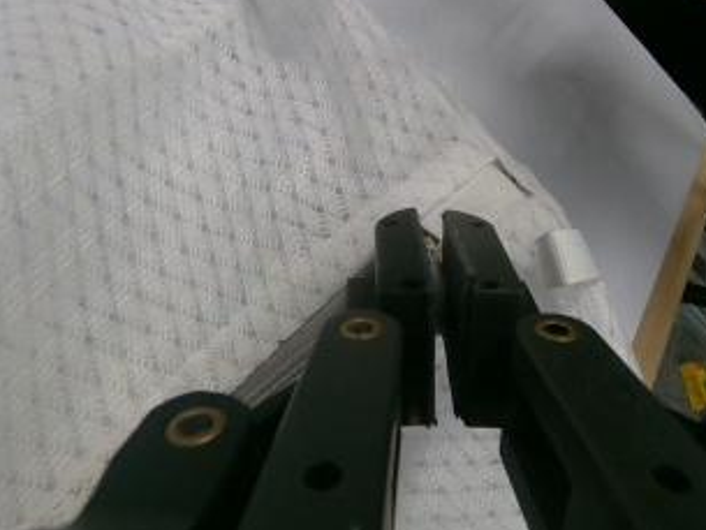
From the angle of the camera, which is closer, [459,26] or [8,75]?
[8,75]

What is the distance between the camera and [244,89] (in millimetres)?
146

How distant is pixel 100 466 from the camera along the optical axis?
10.7cm

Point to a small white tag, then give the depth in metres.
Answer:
(565, 258), 0.132 metres

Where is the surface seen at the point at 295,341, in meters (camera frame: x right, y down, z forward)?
(-0.013, 0.017, 0.114)

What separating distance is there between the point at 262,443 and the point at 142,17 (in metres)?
0.126

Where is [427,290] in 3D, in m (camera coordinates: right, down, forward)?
(0.013, 0.004, 0.085)

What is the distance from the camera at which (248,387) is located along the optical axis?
0.348 feet

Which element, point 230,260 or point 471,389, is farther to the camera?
point 230,260

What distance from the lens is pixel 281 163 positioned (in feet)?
0.470

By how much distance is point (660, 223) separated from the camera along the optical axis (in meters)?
0.220

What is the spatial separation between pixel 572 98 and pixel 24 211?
8.39 inches

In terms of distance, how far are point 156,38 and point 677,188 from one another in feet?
0.773

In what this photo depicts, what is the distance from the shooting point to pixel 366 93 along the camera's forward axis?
15.9cm

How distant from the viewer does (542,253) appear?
0.142 m

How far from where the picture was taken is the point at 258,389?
0.106 metres

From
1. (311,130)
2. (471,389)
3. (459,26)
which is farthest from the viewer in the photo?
(459,26)

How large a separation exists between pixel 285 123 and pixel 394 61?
0.045 m
